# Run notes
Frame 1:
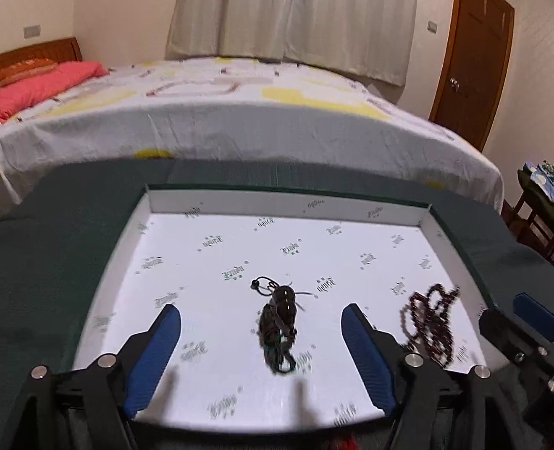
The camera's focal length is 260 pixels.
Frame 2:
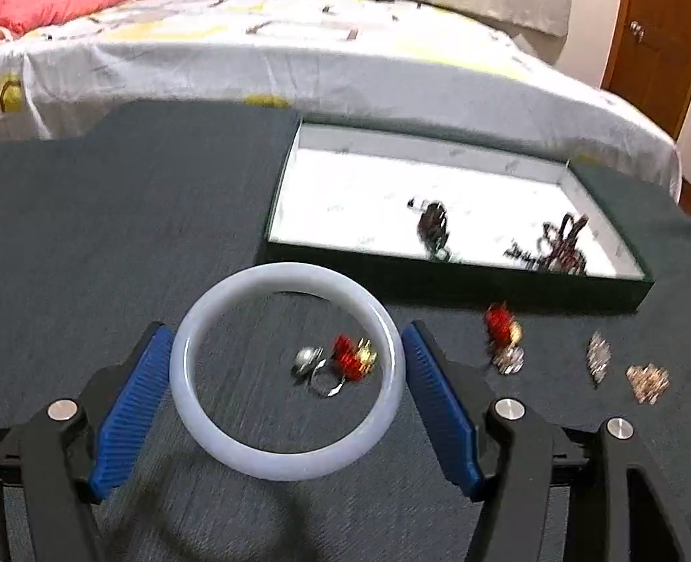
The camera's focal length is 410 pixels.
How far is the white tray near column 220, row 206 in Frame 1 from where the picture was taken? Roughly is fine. Maybe 10 in.
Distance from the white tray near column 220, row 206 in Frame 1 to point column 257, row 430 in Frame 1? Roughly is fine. Roughly 8 in.
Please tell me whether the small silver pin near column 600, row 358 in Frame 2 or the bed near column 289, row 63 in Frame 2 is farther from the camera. The bed.
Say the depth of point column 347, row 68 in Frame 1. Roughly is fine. I'd say 58 in.
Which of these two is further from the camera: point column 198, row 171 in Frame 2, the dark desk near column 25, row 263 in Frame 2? The farther one is point column 198, row 171 in Frame 2.
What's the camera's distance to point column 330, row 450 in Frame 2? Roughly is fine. Point column 330, row 450 in Frame 2 sits about 4 in away.
